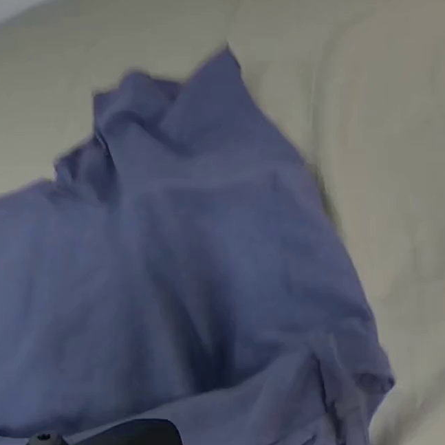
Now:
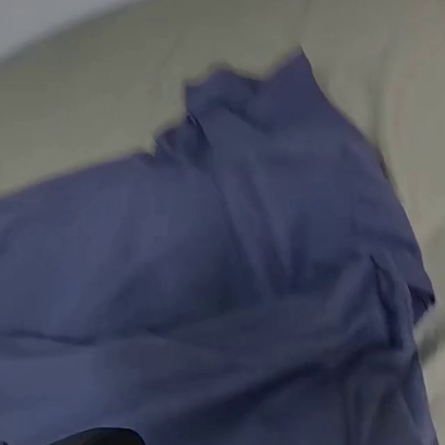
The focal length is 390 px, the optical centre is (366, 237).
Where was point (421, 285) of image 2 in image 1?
[375, 369]
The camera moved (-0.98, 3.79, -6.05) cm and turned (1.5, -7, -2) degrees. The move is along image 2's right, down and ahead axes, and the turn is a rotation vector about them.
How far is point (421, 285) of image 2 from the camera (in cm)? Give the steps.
In image 1: (375, 369)
Lens distortion: small
With the camera's turn undone = (375, 369) rotated by (-1.5, 7, 2) degrees = (418, 383)
Disparity in y = 383 − 285 = 98 px
Pixels from centre = 383 − 237 = 146 px
Depth = (focal length × move down − pixels from centre × move ahead) ÷ disparity = (390 × 3.79 − 146 × (-6.05)) ÷ 98 = (1478.1 − (-883.3)) ÷ 98 = 2361.4 ÷ 98 = 24.1 cm
